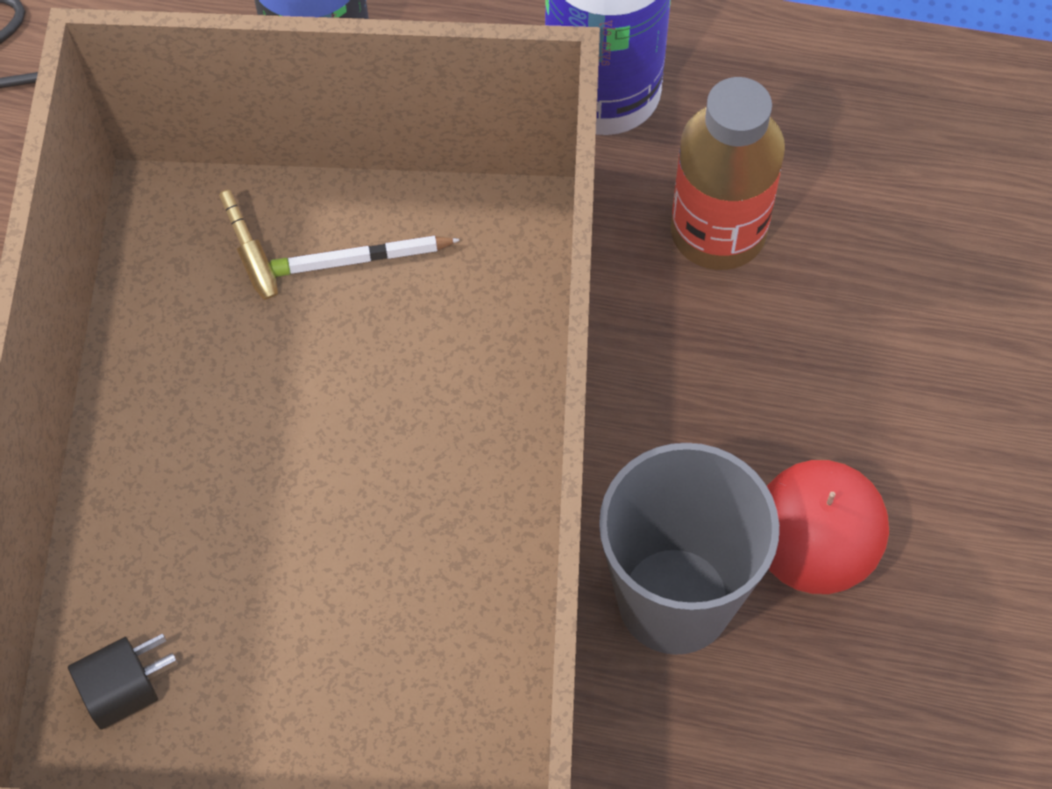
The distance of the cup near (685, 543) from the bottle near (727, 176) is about 0.174 m.
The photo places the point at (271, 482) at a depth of 0.909 m.
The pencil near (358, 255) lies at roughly 0.955 m from the camera.
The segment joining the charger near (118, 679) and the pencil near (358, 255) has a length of 0.249 m.
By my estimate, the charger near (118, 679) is 0.838 m from the camera.
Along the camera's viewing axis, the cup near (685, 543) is 0.884 m out.
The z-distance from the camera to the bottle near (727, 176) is 0.889 m.
